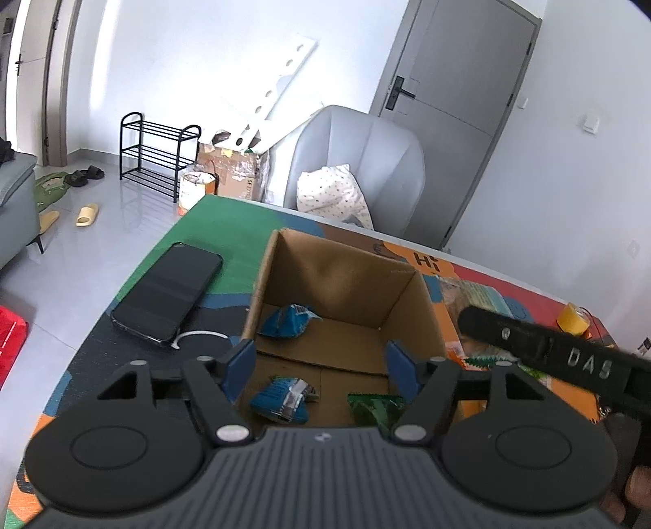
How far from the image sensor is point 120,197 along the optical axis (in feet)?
5.492

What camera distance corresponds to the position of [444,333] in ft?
1.310

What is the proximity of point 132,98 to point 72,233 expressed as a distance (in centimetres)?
112.9

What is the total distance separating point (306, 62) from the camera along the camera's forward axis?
59.59 inches

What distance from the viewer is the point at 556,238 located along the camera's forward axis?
1019mm

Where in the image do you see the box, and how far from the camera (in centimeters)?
[281,259], 30.2 centimeters

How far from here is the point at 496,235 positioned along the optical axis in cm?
151.3

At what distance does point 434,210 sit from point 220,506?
219.2 cm

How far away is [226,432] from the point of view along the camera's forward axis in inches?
2.34

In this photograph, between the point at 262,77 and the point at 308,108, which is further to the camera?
the point at 308,108

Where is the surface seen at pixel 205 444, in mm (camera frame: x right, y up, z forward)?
(-26, -38, 55)

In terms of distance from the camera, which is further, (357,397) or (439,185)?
(439,185)

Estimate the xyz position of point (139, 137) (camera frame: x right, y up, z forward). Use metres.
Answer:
(-1.366, 1.019, 1.807)

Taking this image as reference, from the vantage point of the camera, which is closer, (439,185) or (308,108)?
(308,108)

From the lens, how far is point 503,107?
1.508 m

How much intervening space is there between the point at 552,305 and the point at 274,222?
67.8 cm

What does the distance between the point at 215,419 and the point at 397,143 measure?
3.596 feet

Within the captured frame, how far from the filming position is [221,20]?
1.344 m
